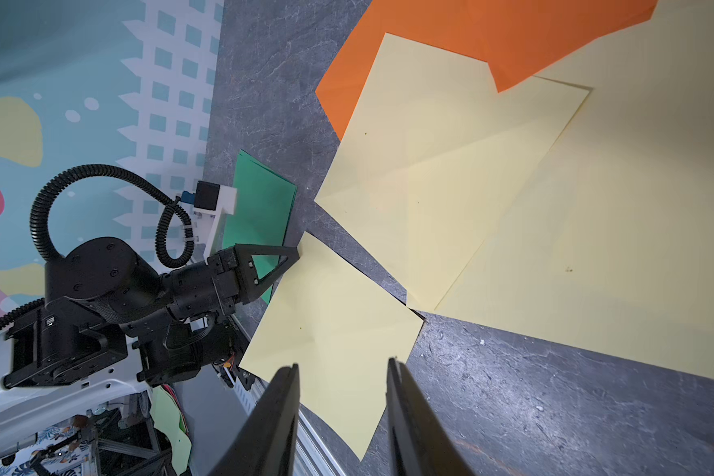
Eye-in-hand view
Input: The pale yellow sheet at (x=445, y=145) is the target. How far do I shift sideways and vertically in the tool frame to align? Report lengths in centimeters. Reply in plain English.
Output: In the gripper's frame, pointing the fingers straight at the pale yellow sheet at (x=445, y=145) calls for a shift of 9.5 centimeters to the right and 4.6 centimeters up.
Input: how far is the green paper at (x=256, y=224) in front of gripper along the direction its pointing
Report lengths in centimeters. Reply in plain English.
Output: The remaining forward travel before the fingers are even with the green paper at (x=256, y=224) is 36.4 centimeters.
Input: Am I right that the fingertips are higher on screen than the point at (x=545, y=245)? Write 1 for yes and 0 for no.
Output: 0.
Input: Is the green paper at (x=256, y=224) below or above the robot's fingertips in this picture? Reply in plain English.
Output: The green paper at (x=256, y=224) appears above the robot's fingertips in the picture.
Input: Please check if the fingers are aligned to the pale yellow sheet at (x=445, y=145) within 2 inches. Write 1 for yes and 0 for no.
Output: 0
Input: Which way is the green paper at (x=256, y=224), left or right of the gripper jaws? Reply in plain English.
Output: In this image, the green paper at (x=256, y=224) sits on the gripper's left.
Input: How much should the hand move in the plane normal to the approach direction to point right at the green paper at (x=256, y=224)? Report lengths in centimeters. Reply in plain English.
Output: Aligning the claw with the green paper at (x=256, y=224) in gripper coordinates takes 14.4 centimeters to the left and 10.6 centimeters down.
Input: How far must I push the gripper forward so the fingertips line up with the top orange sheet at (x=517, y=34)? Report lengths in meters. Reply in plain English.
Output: The approach depth from the fingertips to the top orange sheet at (x=517, y=34) is about 0.185 meters.
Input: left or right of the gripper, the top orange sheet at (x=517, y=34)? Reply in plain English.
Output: In this image, the top orange sheet at (x=517, y=34) sits on the gripper's right.
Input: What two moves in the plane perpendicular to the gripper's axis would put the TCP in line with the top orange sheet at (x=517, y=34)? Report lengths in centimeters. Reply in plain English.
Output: To center the top orange sheet at (x=517, y=34) on the tool axis, the gripper moves 13.5 centimeters to the right and 12.3 centimeters up.
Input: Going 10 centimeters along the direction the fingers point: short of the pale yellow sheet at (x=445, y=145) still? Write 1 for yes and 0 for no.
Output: 1
